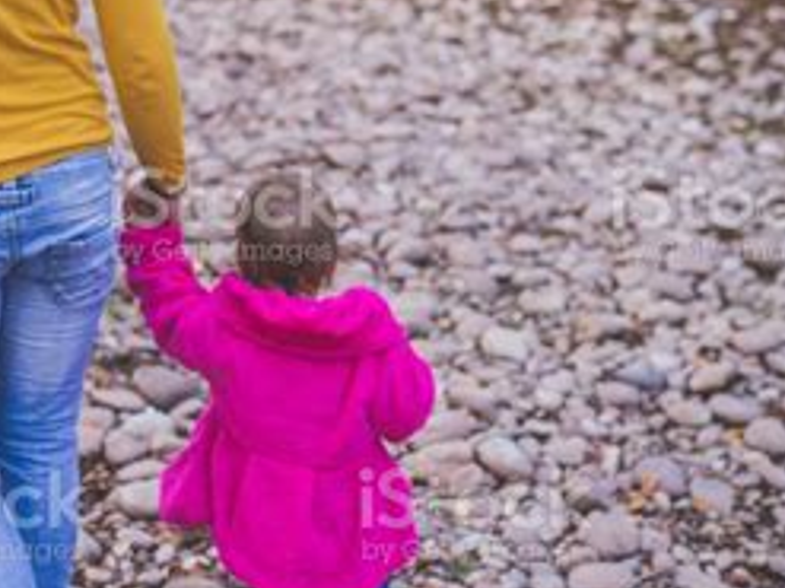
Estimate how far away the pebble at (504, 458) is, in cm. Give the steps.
Edges: (479, 440), (531, 477)
Physical span ~ 23.7 cm
Span in the image = sqrt((531 - 479)**2 + (477 - 440)**2) = 64 px
Focal length ~ 1290 px
Distance = focal length * physical span / span in the image = 1290 * 23.7 / 64 = 477.7 cm
